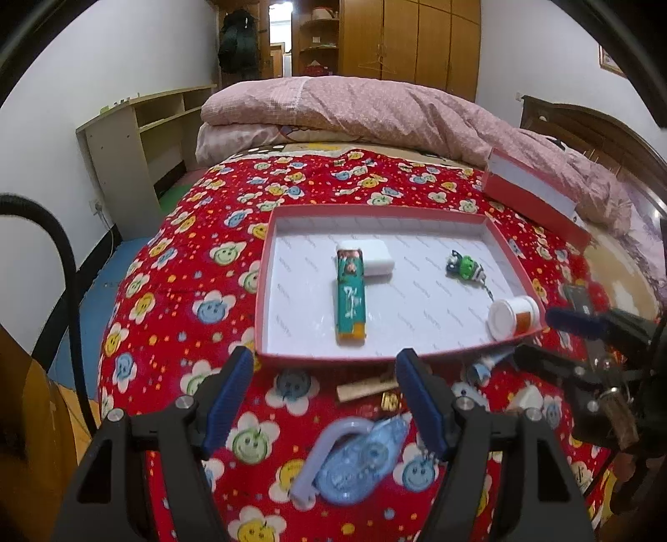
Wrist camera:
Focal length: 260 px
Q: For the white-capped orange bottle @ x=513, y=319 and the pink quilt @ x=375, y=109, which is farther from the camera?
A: pink quilt
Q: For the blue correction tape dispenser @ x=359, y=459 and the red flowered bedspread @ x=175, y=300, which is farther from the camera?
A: red flowered bedspread
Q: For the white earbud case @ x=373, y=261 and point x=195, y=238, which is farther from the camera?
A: point x=195, y=238
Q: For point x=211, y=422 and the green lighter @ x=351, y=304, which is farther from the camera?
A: green lighter @ x=351, y=304
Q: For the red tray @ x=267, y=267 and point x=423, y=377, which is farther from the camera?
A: red tray @ x=267, y=267
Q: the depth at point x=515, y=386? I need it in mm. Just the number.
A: 175
